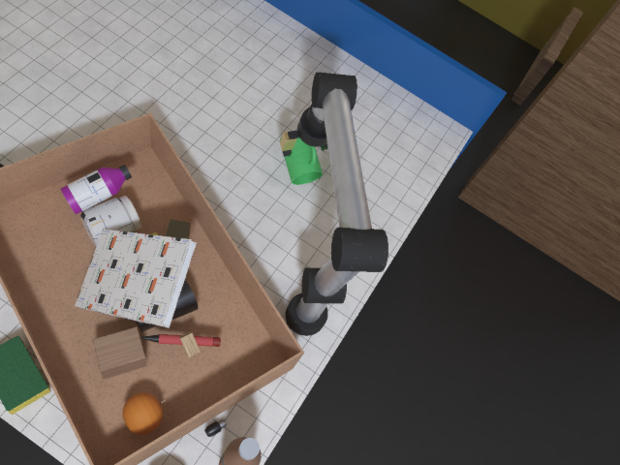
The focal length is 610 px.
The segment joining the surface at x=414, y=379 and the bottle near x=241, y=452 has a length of 119.0 cm.
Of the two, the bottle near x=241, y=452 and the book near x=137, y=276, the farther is the book.
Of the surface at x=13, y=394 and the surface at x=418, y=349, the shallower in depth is the surface at x=13, y=394.
